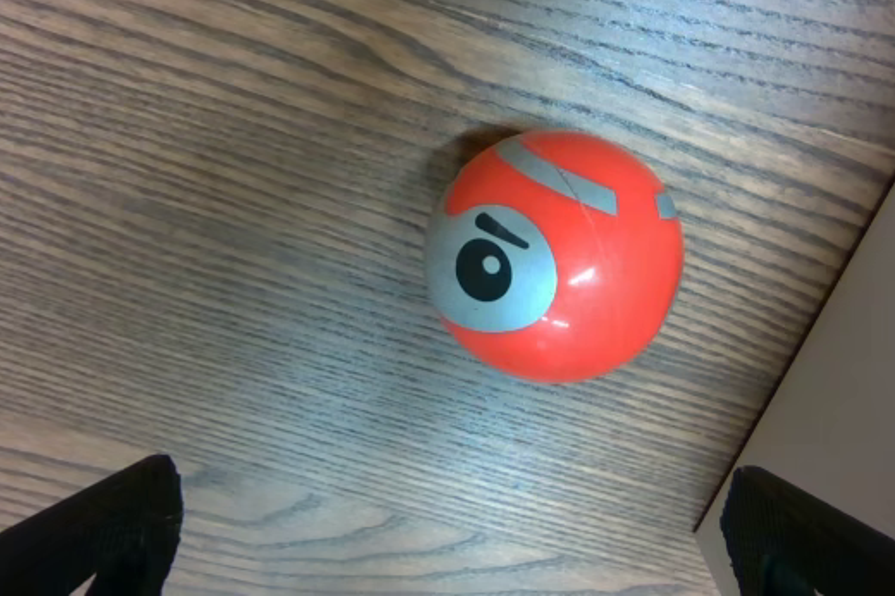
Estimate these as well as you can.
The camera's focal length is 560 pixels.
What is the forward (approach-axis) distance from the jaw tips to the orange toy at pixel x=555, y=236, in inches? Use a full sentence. The gripper's remaining advance to be level with the orange toy at pixel x=555, y=236 is 1.1 in.
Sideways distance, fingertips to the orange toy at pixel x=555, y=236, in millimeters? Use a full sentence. The arm's lateral step to align the jaws with the orange toy at pixel x=555, y=236 is 19 mm to the right.
